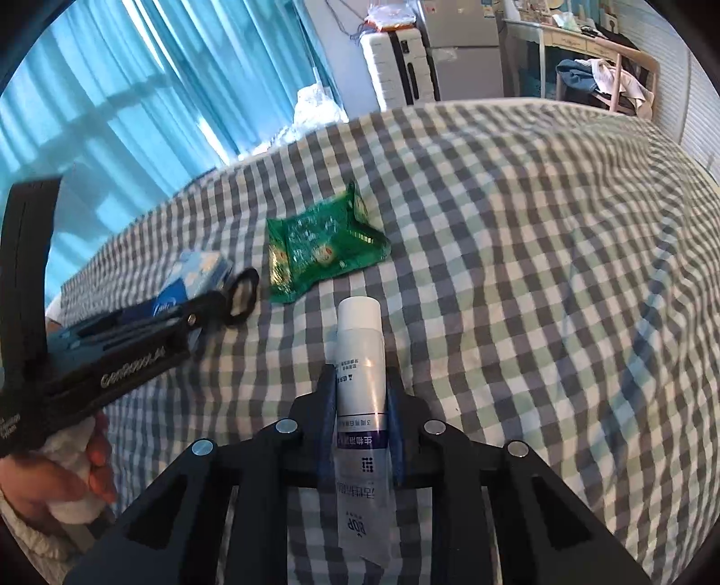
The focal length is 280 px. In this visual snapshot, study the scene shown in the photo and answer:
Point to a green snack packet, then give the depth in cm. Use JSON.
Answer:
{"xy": [315, 245], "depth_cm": 16.4}

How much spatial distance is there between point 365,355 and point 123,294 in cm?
31.0

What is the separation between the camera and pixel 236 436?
13.2 centimetres

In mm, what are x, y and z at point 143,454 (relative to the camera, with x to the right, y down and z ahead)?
(-172, 122, 145)

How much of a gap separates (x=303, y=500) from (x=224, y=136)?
2.106 metres

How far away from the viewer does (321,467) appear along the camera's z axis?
0.064m

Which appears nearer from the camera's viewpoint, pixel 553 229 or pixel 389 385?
pixel 389 385

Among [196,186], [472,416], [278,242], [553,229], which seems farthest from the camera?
[196,186]

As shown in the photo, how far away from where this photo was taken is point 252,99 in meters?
1.369

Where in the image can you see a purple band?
(362, 439)

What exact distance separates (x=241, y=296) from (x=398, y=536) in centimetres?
17.3

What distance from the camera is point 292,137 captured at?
1.245 metres

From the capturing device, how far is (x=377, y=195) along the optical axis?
0.176 m

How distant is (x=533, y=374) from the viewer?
0.110 metres

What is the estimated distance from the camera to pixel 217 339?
169 millimetres

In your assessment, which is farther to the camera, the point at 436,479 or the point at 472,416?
the point at 472,416

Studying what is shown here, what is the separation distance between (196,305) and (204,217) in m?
0.142

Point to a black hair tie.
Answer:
[243,297]

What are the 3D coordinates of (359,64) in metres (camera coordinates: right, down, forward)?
(0.001, -1.409, 1.205)

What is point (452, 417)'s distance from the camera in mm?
111
